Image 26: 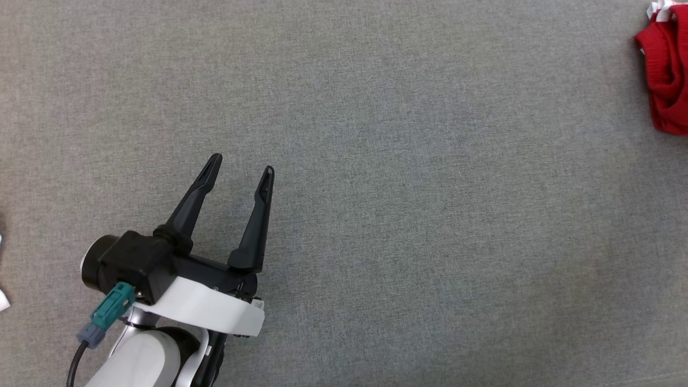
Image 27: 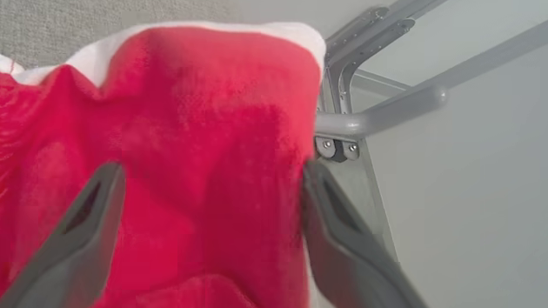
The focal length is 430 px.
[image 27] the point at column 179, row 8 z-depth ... 24.5 centimeters
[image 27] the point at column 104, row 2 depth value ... 20.6 centimeters
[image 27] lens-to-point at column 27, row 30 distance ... 17.0 centimeters
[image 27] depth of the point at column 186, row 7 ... 24.8 centimeters
